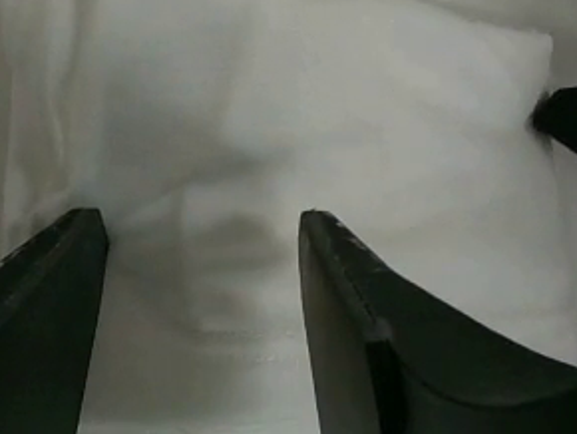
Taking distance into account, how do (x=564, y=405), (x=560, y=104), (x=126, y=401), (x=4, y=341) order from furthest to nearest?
(x=560, y=104) > (x=126, y=401) > (x=4, y=341) > (x=564, y=405)

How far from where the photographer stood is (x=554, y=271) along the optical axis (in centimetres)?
27.0

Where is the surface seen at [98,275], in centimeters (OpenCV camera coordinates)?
(-3.8, 1.2, 15.3)

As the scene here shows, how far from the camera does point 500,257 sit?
24.7 centimetres

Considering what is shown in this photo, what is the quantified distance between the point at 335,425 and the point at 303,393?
87 millimetres

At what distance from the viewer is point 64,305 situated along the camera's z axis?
12.2 cm

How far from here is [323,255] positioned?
0.12 meters

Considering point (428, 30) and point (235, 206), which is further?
point (428, 30)

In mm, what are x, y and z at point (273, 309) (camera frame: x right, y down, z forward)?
(-4, 21, 184)

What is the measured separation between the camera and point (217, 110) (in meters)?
0.17

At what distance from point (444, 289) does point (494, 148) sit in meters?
0.04

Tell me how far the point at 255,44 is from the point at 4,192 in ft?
0.21

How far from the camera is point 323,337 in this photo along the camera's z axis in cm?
11.9

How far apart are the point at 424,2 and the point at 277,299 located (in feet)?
0.30

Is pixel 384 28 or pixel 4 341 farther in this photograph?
pixel 384 28

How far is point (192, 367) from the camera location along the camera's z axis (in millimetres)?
175

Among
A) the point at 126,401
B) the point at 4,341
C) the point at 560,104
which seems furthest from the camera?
the point at 560,104

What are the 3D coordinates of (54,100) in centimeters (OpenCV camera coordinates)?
(-4.5, -2.2, 14.5)

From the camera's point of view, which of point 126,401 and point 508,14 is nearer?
point 126,401

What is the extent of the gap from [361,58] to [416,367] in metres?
0.13

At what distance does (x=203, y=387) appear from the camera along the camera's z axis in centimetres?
17.7

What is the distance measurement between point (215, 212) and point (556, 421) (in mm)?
130

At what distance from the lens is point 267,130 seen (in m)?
0.18
